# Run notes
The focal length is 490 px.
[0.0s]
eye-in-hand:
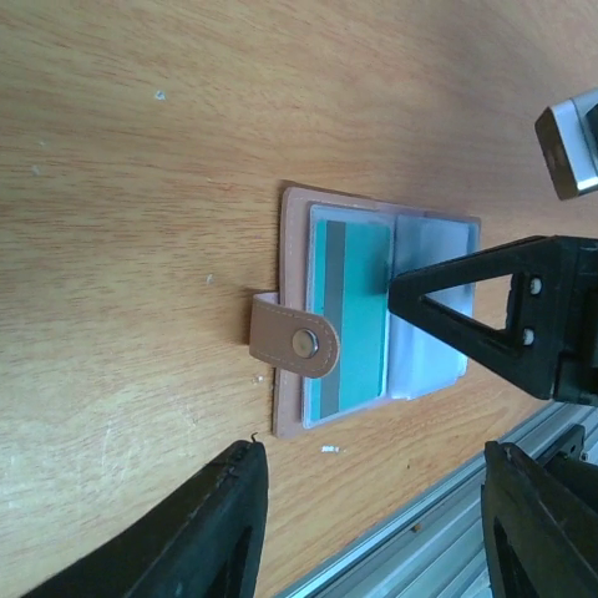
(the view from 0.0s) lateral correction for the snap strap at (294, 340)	Left.
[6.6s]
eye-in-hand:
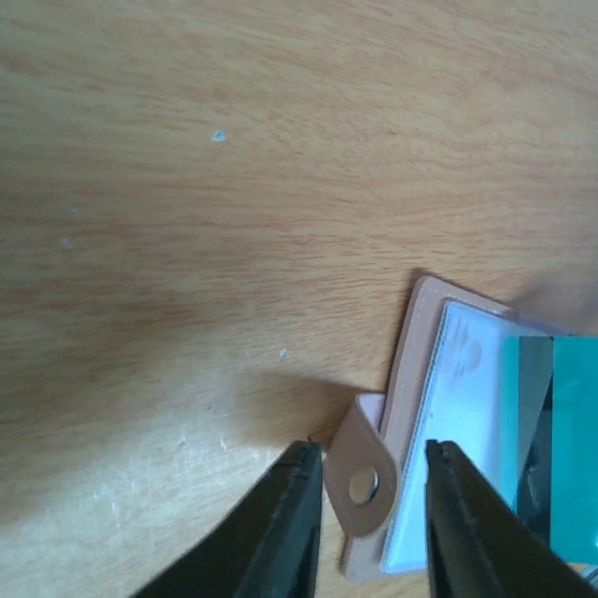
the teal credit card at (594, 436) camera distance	7.1 inches.
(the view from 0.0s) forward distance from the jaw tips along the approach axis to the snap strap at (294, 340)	2.8 inches.
